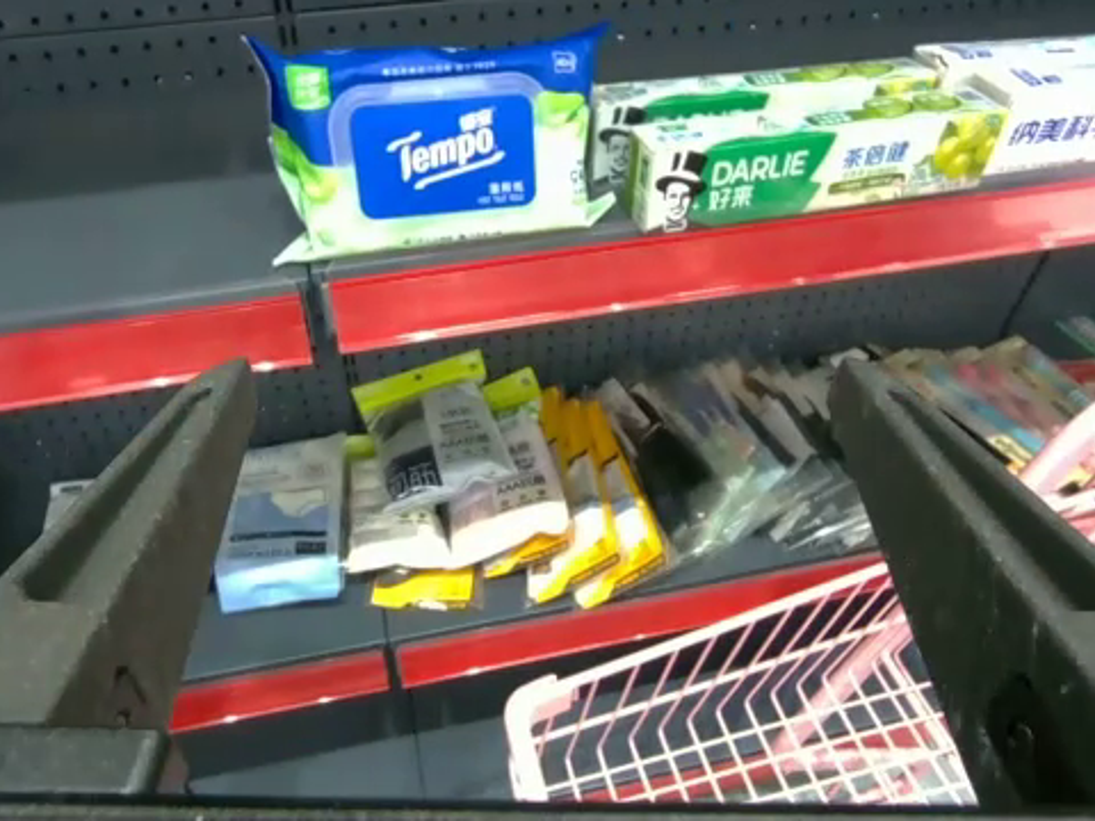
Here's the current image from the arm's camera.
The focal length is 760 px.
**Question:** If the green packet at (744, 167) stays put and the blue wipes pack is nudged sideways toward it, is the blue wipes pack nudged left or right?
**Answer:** right

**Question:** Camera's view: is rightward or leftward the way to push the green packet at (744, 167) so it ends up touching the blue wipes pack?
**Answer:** leftward

